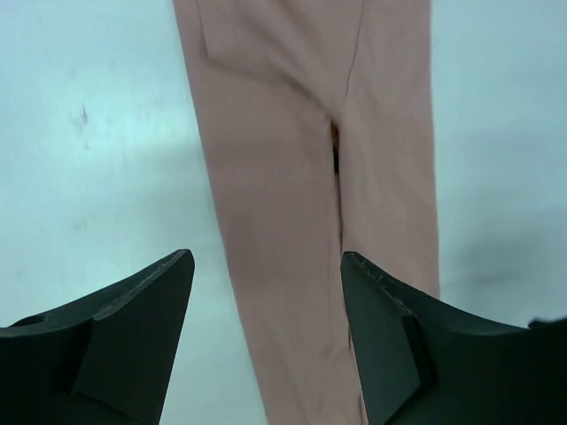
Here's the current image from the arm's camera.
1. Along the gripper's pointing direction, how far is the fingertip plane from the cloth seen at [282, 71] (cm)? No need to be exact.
22cm ahead.
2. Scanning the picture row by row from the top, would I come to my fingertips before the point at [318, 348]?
Yes.
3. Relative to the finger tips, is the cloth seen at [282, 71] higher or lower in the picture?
In the picture, the cloth seen at [282, 71] appears higher than the finger tips.
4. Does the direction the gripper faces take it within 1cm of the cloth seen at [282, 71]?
No
